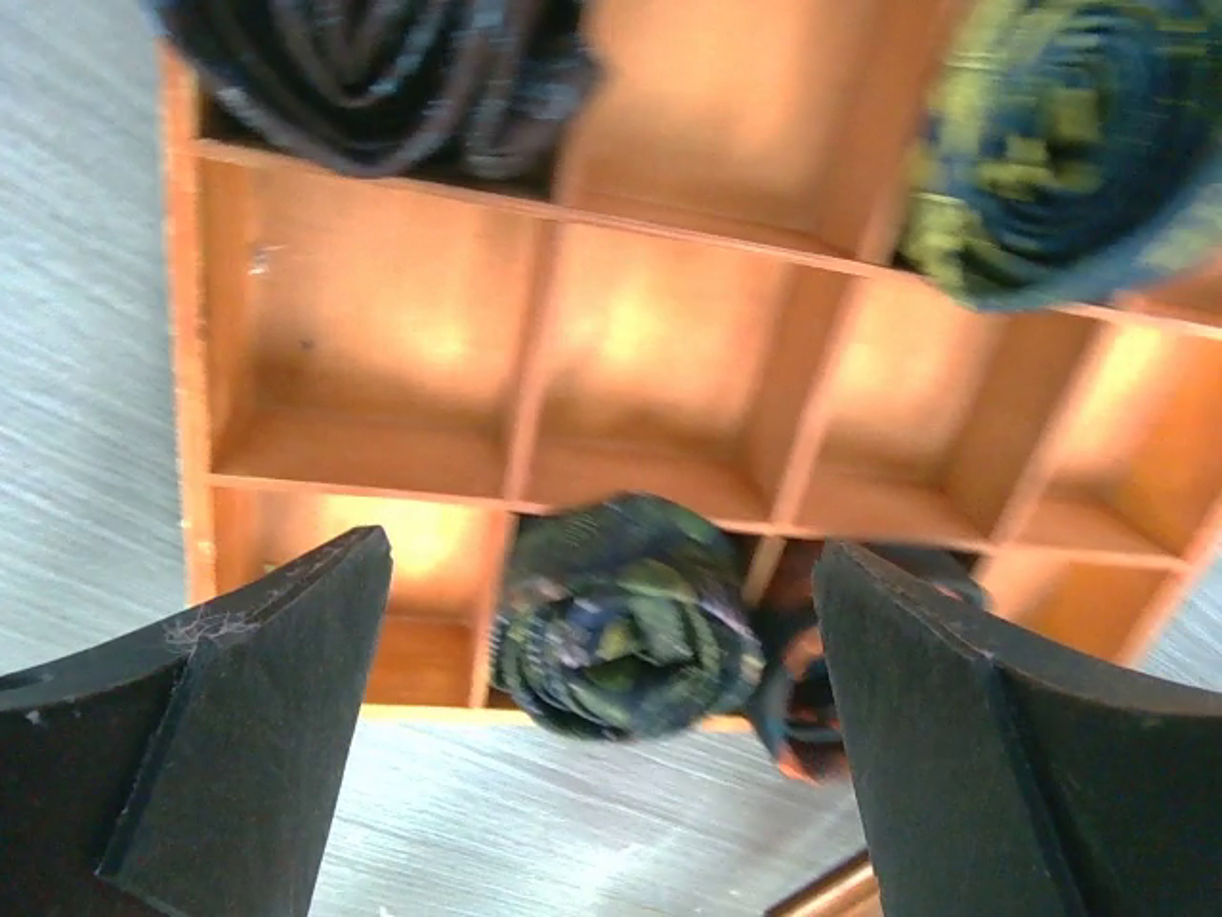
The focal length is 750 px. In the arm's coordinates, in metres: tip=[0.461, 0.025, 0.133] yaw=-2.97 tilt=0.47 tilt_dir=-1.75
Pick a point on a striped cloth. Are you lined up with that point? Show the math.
Striped cloth: at (621, 635)
Going straight down, the gripper lands at: (545, 367)
Error right in the image ≈ 0.015 m
Error up in the image ≈ -0.065 m
Image right, in the arm's axes = (cos(yaw), sin(yaw)) = (cos(-2.97), sin(-2.97)) = (-0.985, -0.171)
Image up, in the arm's axes = (-sin(yaw), cos(yaw)) = (0.171, -0.985)
Move = error right * image right + error up * image up = 0.015 * (-0.985, -0.171) + (-0.065) * (0.171, -0.985) = (-0.026, 0.061) m
Target = tip + move = (0.461, 0.025) + (-0.026, 0.061) = (0.435, 0.086) m
Distance to move = sqrt((-0.026)^2 + 0.061^2) = 0.066 m
Lined up (within 0.02 m)? 0.066 >= 0.02, so no
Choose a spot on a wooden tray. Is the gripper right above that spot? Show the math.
Wooden tray: at (440, 362)
Going straight down, the gripper lands at: (545, 367)
Error right in the image ≈ -0.034 m
Error up in the image ≈ 0.003 m
Image right, in the arm's axes = (cos(yaw), sin(yaw)) = (cos(-2.97), sin(-2.97)) = (-0.985, -0.171)
Image up, in the arm's axes = (-sin(yaw), cos(yaw)) = (0.171, -0.985)
Move = error right * image right + error up * image up = -0.034 * (-0.985, -0.171) + 0.003 * (0.171, -0.985) = (0.034, 0.003) m
Target = tip + move = (0.461, 0.025) + (0.034, 0.003) = (0.495, 0.028) m
Distance to move = sqrt(0.034^2 + 0.003^2) = 0.034 m
Lined up (within 0.02 m)? 0.034 >= 0.02, so no
